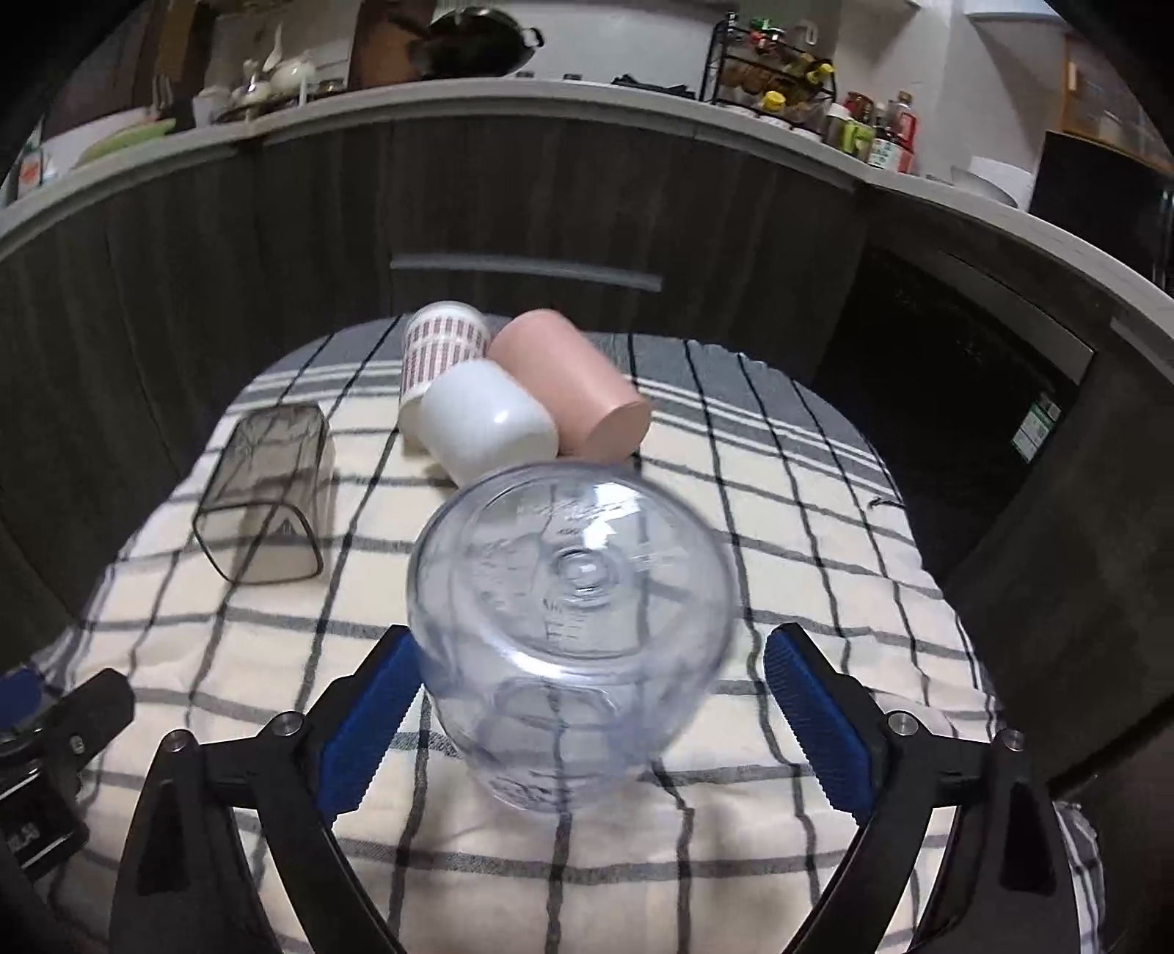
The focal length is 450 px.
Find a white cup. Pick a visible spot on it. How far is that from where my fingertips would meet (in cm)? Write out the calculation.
Where the fingertips would meet: pixel (598, 629), depth ≈ 12.9 cm
White cup: pixel (478, 422), depth ≈ 22.7 cm
Forward = object depth - fingertip depth = 22.7 - 12.9 = 9.8 cm
Right of the fingertips ≈ -6.1 cm
Down from the fingertips ≈ -8.0 cm
Total distance = √(forward² + right² + down²) = √(9.8² + (-6.1)² + (-8.0)²) = 14.0 cm
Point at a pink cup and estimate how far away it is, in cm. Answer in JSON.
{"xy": [601, 415], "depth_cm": 25.5}
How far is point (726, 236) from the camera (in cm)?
77.4
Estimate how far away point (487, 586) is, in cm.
7.9
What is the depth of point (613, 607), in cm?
7.9
